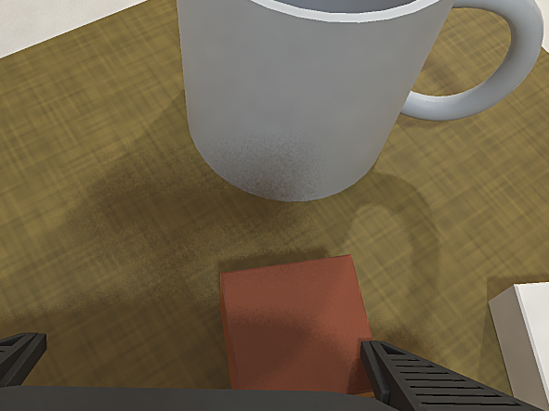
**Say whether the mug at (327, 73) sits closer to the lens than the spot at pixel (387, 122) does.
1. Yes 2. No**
1

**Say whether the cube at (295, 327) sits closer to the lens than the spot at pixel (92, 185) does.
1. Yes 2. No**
1

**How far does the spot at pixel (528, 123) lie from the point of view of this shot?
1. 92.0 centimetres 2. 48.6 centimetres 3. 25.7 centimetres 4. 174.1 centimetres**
3

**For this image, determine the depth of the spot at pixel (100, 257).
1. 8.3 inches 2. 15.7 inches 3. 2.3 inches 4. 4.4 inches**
1

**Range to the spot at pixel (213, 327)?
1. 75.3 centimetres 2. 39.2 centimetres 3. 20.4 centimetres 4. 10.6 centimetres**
3

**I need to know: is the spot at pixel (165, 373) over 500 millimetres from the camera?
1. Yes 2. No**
2

